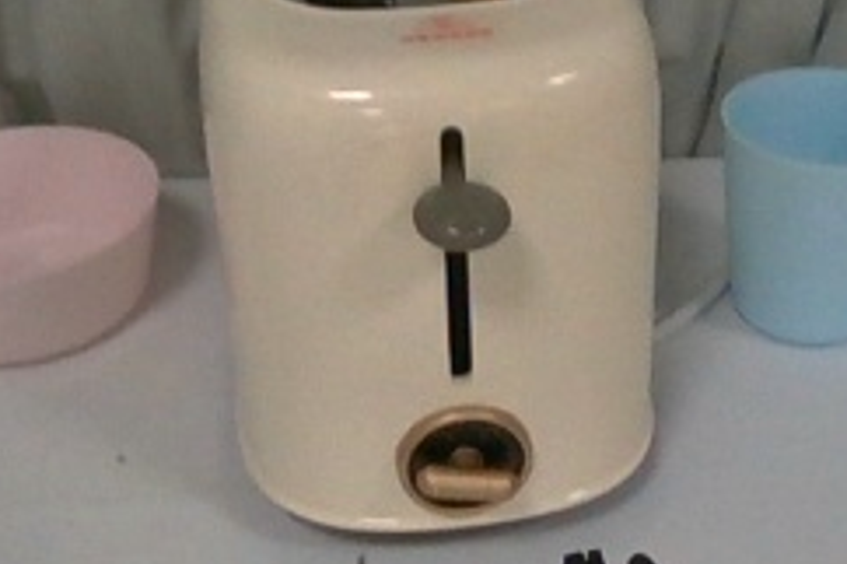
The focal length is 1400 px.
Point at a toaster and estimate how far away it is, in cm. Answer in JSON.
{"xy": [432, 166], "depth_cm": 35.3}
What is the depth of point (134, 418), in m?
0.49
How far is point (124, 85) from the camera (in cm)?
58.6
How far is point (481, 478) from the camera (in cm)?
39.3
